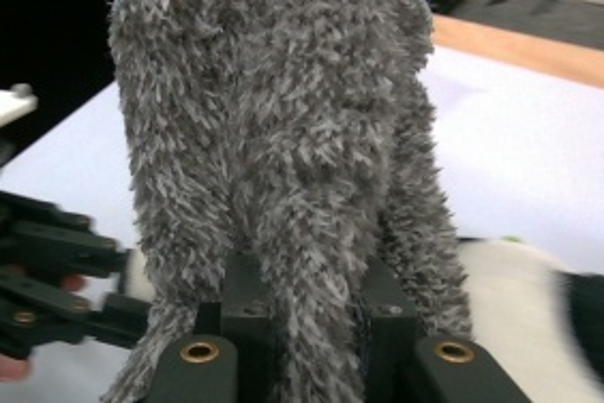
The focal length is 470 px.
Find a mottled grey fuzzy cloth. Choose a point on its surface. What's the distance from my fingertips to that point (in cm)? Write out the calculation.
Where the fingertips would meet: pixel (297, 277), depth ≈ 11.2 cm
Mottled grey fuzzy cloth: pixel (279, 108), depth ≈ 8.9 cm
Ahead = object depth − fingertip depth = 8.9 − 11.2 = -2.3 cm
Right of the fingertips ≈ -0.5 cm
Down from the fingertips ≈ -3.4 cm
Straight-line distance = √(ahead² + right² + down²) = √((-2.3)² + (-0.5)² + (-3.4)²) = 4.1 cm
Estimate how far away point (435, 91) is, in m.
0.373
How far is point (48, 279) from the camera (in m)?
0.234
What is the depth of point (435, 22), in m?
0.456
